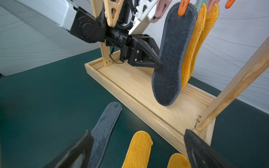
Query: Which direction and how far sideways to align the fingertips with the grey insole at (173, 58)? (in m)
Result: About 0.077 m right, I think.
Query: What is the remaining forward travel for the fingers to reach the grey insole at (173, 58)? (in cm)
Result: Roughly 14.6 cm.
